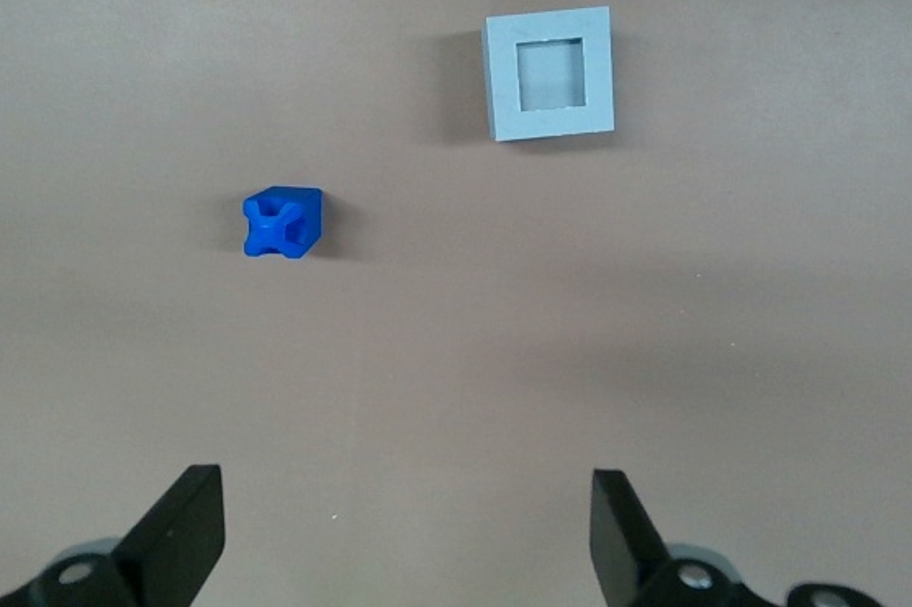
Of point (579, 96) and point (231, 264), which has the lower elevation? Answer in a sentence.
The one that's lower is point (231, 264).
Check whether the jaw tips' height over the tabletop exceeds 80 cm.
no
